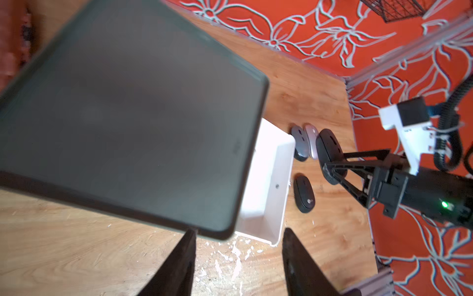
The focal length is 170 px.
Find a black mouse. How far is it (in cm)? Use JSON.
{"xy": [304, 196], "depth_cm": 47.0}
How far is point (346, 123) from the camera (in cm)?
69.3
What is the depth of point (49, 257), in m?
0.248
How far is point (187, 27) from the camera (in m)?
0.194
